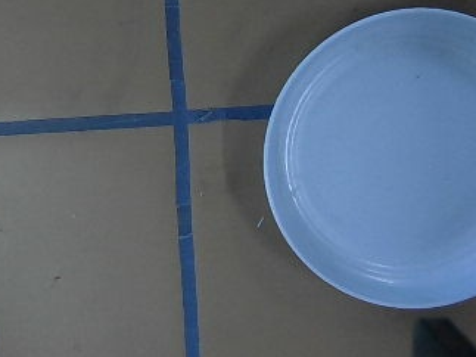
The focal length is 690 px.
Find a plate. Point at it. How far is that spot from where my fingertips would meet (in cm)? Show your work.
Where the fingertips would meet: at (199, 337), depth ≈ 16.0 cm
Plate: at (416, 145), depth ≈ 47.3 cm
Forward = object depth - fingertip depth = 47.3 - 16.0 = 31.3 cm
Right of the fingertips ≈ 17.3 cm
Down from the fingertips ≈ -2.0 cm
Straight-line distance = √(forward² + right² + down²) = √(31.3² + 17.3² + (-2.0)²) = 35.8 cm
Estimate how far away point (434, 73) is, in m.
0.468
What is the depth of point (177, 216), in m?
0.487
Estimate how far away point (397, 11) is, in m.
0.447
